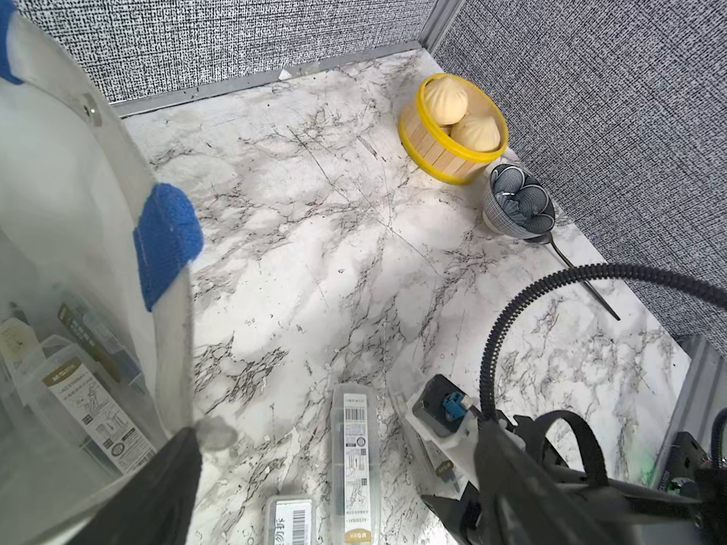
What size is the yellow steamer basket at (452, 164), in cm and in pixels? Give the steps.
True span ≈ 14.1 cm
Edge pixels: (416, 94), (486, 164)
Span in the image = √((486 − 416)² + (164 − 94)²) = 99 px
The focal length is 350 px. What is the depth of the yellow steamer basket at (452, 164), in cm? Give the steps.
Depth = focal length × true span / span in the image = 350 × 14.1 / 99 = 49.8 cm
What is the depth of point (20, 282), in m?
0.296
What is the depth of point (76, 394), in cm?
26.9
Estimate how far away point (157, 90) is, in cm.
46.0
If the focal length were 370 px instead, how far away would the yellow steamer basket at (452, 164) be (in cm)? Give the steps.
Depth = focal length × true span / span in the image = 370 × 14.1 / 99 = 52.7 cm
